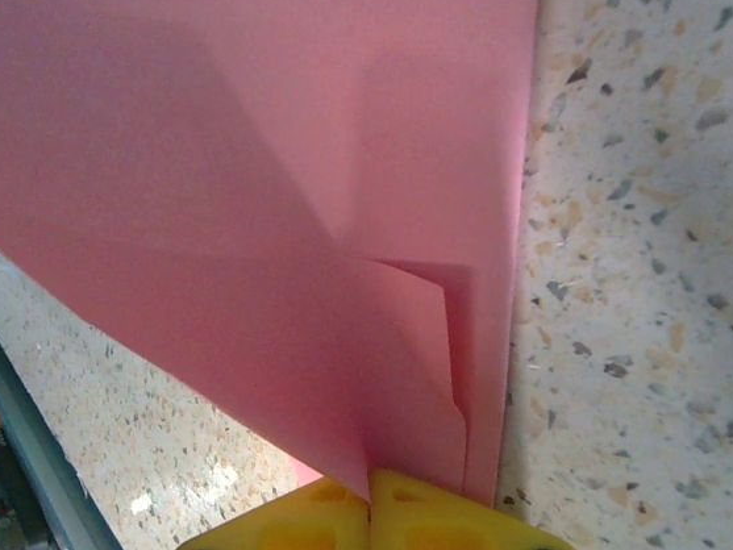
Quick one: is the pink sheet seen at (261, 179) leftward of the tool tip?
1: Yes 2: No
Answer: 1
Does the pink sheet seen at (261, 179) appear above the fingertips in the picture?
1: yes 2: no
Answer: 1
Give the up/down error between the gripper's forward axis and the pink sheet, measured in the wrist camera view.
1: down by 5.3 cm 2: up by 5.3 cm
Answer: 2
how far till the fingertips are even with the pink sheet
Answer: 1.8 cm
